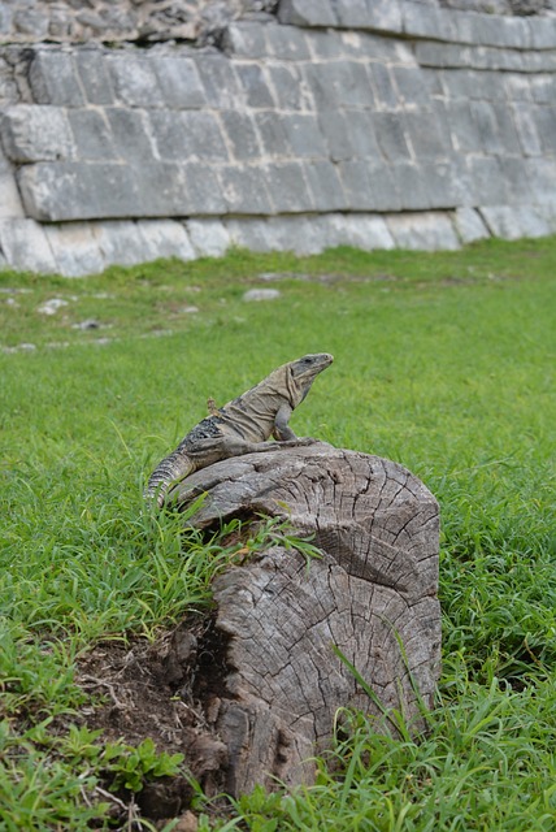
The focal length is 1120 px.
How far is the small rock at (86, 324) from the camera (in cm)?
1022.7
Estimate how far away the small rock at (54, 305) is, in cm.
1062.5
